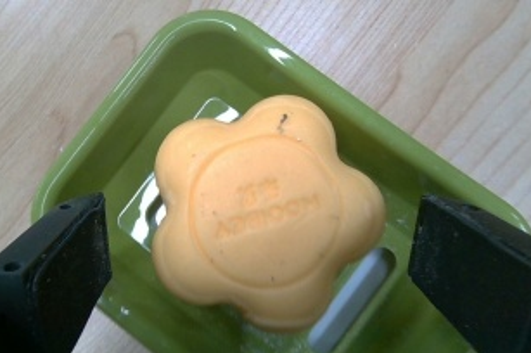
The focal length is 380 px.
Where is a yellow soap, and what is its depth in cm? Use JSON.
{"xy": [275, 211], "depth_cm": 9.3}
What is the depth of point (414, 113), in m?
0.14
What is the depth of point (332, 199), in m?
0.09
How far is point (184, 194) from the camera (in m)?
0.10
